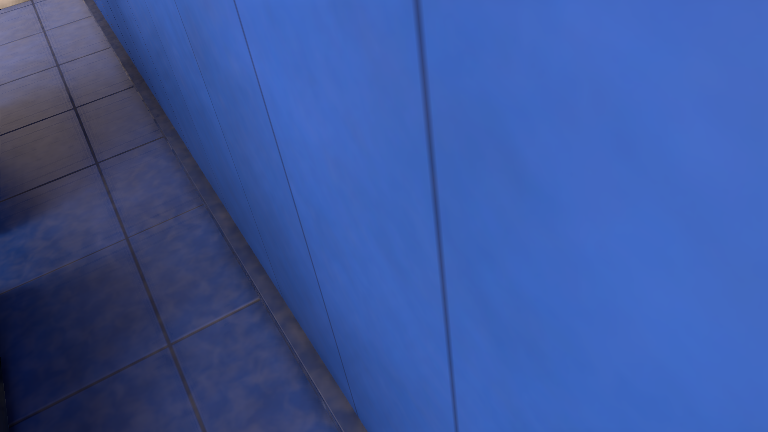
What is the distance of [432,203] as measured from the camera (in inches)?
15.80

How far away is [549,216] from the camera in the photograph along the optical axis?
11.26 inches

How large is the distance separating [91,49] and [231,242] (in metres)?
1.681

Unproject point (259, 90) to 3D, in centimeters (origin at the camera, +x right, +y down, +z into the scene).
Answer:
(-14.2, -14.3, 69.9)

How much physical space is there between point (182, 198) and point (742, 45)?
5.966 ft

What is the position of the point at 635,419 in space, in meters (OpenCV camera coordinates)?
(0.122, 0.099, 0.298)

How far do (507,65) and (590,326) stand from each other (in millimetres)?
131

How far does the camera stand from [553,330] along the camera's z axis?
13.05 inches

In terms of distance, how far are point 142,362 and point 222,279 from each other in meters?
0.277

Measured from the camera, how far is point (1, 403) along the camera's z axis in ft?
4.358

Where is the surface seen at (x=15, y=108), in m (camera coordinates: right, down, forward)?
(-1.449, -0.423, 2.409)

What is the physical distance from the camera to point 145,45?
1670mm

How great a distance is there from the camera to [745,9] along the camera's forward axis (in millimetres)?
161

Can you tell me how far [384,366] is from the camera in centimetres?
75.7

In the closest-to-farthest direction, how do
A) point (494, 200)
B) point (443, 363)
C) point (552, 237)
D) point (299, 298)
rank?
point (552, 237)
point (494, 200)
point (443, 363)
point (299, 298)

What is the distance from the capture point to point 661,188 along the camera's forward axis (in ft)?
0.707

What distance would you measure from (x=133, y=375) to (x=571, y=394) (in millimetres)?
1261

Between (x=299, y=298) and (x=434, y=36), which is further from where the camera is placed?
(x=299, y=298)

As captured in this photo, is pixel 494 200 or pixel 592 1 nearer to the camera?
pixel 592 1

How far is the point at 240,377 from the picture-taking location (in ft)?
4.400

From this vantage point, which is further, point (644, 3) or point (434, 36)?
point (434, 36)

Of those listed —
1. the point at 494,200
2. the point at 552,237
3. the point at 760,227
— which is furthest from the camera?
the point at 494,200

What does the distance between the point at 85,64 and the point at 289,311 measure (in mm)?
1852
